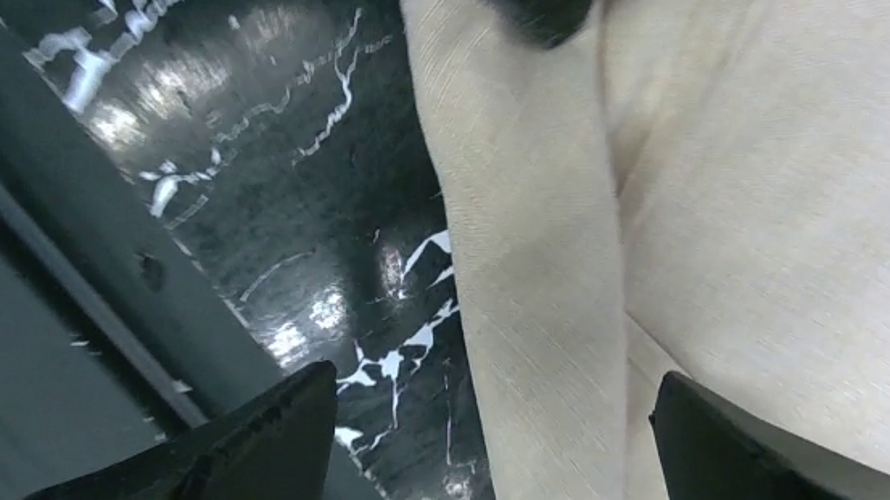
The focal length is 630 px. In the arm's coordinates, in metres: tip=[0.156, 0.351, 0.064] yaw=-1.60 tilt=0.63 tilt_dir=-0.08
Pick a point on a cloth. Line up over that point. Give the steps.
Cloth: pixel (737, 188)
Where the gripper would land: (485, 345)
Offset right in the image ≈ 0.078 m
Offset up in the image ≈ 0.043 m
Image right, in the arm's axes = (cos(yaw), sin(yaw)) = (cos(-1.60), sin(-1.60)) = (-0.029, -1.000)
Image up, in the arm's axes = (-sin(yaw), cos(yaw)) = (1.000, -0.029)
Move = offset right × image right + offset up × image up = 0.078 × (-0.029, -1.000) + 0.043 × (1.000, -0.029) = (0.041, -0.079) m
Target = tip + move = (0.156, 0.351) + (0.041, -0.079) = (0.197, 0.272) m
Length of the move = √(0.041² + (-0.079)²) = 0.089 m
Already lined up (within 0.02 m)? 0.089 ≥ 0.02, so no
